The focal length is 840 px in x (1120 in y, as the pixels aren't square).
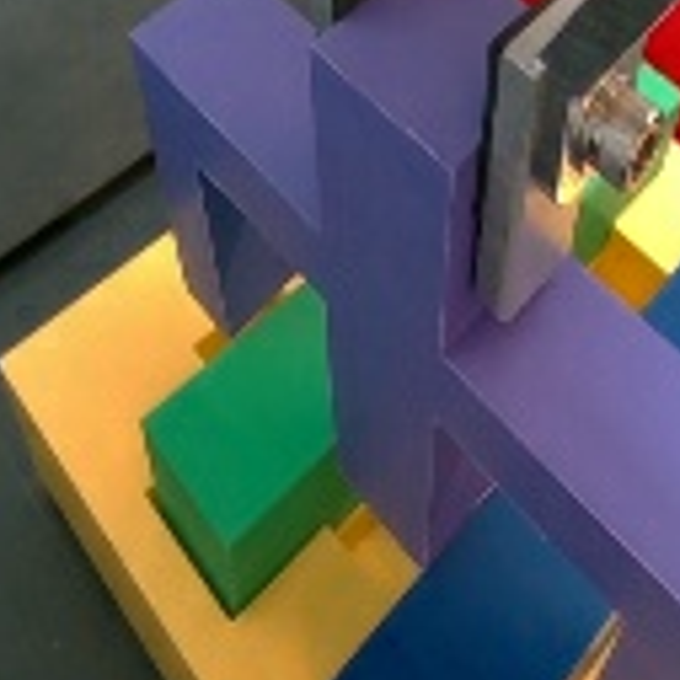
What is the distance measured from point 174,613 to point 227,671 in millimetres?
19

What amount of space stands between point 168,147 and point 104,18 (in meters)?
0.18

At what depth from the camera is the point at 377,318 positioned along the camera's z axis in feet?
0.52

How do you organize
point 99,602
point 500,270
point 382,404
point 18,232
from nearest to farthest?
1. point 500,270
2. point 382,404
3. point 99,602
4. point 18,232

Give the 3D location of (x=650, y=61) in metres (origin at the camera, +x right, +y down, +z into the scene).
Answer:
(0.128, -0.086, 0.339)

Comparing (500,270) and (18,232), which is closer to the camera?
(500,270)

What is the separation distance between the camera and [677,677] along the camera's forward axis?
0.441 feet

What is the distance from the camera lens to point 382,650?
0.19 meters

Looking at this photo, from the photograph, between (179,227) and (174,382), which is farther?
(174,382)

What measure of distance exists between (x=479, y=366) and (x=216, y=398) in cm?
9.5

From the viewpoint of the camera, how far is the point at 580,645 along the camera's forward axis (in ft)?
0.62

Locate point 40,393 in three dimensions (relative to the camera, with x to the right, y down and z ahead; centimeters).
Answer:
(-8.9, 1.2, 25.5)

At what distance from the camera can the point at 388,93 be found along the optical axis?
12.6 centimetres

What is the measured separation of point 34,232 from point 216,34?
19.0 cm

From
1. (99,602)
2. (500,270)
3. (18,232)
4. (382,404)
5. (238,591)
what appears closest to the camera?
(500,270)

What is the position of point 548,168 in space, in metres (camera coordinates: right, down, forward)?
(0.029, -0.018, 0.113)

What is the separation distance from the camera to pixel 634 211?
296 millimetres

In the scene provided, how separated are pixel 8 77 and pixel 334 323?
22.6 centimetres

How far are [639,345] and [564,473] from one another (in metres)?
0.03

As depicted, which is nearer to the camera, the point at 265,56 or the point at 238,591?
the point at 265,56

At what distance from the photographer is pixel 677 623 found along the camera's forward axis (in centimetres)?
12.7

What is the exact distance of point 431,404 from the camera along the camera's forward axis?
0.16m

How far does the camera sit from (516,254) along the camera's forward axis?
0.420ft
